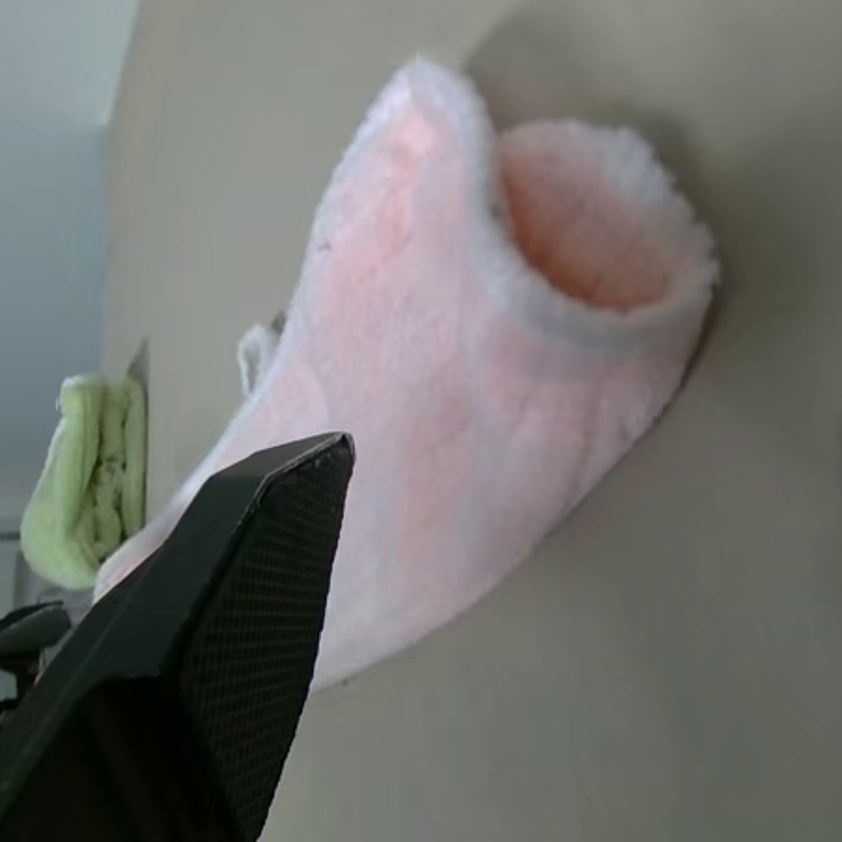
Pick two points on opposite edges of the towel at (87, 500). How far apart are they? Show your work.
Actual size ≈ 15.7 cm
Edges: (62, 584), (123, 380)
Size in pixels = √((123 − 62)² + (584 − 380)²) = 213 px
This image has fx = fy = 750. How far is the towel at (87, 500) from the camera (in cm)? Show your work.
Distance = focal length × actual size / size in pixels = 750 × 15.7 / 213 = 55.3 cm
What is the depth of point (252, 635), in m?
0.068
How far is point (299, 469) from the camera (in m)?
0.082
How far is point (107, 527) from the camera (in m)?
0.536
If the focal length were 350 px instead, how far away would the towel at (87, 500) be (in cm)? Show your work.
Distance = focal length × actual size / size in pixels = 350 × 15.7 / 213 = 25.8 cm
